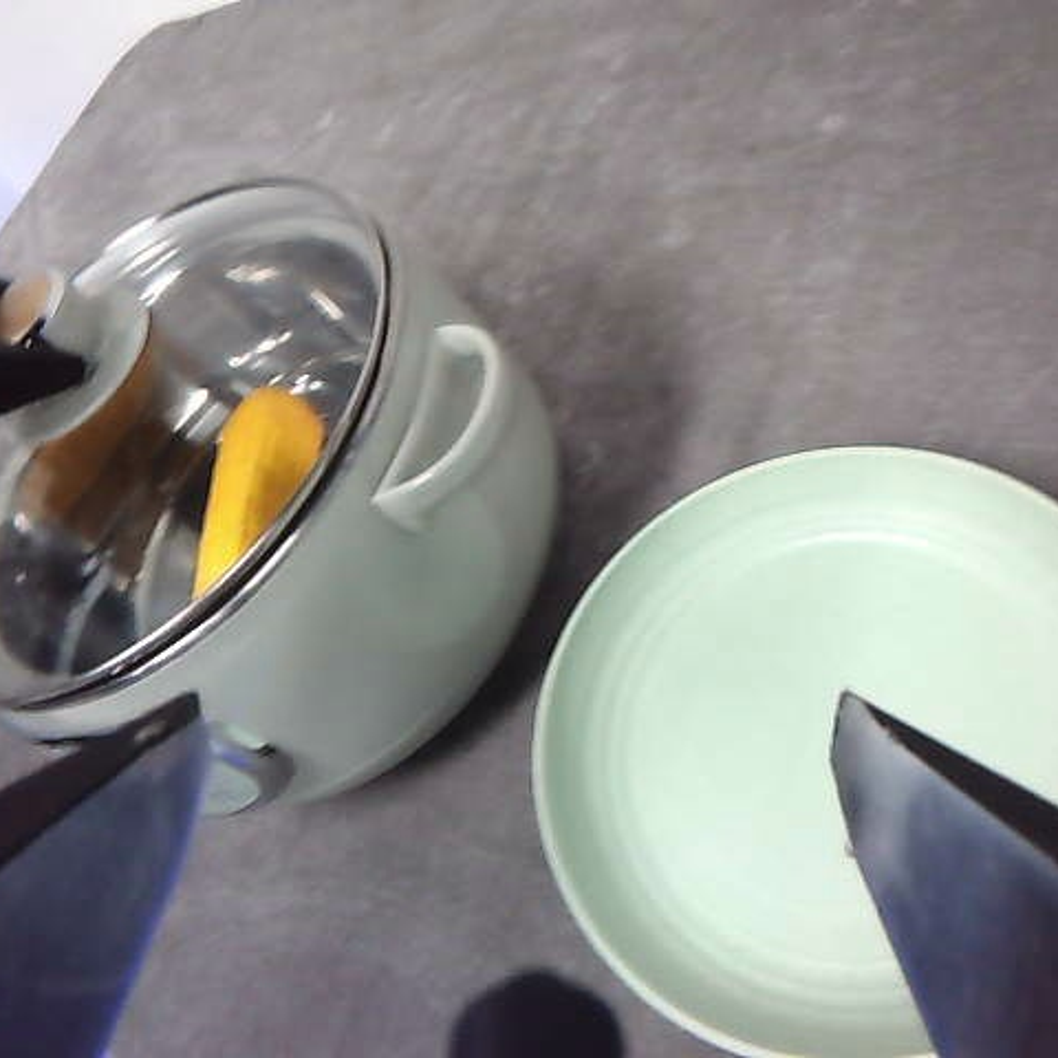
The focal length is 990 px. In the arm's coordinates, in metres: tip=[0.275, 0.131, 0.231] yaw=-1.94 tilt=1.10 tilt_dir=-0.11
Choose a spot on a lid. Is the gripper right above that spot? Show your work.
Lid: at (51, 541)
Going straight down, the gripper lands at: (847, 1033)
Offset right in the picture ≈ -0.285 m
Offset up in the picture ≈ 0.203 m
Picture right, in the arm's axes = (cos(yaw), sin(yaw)) = (cos(-1.94), sin(-1.94)) = (-0.361, -0.933)
Picture up, in the arm's axes = (-sin(yaw), cos(yaw)) = (0.933, -0.361)
Move = offset right × picture right + offset up × picture up = -0.285 × (-0.361, -0.933) + 0.203 × (0.933, -0.361) = (0.292, 0.193) m
Target = tip + move = (0.275, 0.131) + (0.292, 0.193) = (0.567, 0.324) m
Length of the move = √(0.292² + 0.193²) = 0.350 m
Lined up (within 0.02 m)? 0.350 ≥ 0.02, so no
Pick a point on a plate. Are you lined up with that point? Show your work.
Plate: at (909, 578)
Going straight down, the gripper lands at: (847, 1033)
Offset right in the picture ≈ 0.050 m
Offset up in the picture ≈ 0.136 m
Picture right, in the arm's axes = (cos(yaw), sin(yaw)) = (cos(-1.94), sin(-1.94)) = (-0.361, -0.933)
Picture up, in the arm's axes = (-sin(yaw), cos(yaw)) = (0.933, -0.361)
Move = offset right × picture right + offset up × picture up = 0.050 × (-0.361, -0.933) + 0.136 × (0.933, -0.361) = (0.109, -0.096) m
Target = tip + move = (0.275, 0.131) + (0.109, -0.096) = (0.384, 0.035) m
Length of the move = √(0.109² + (-0.096)²) = 0.145 m
Lined up (within 0.02 m)? 0.145 ≥ 0.02, so no
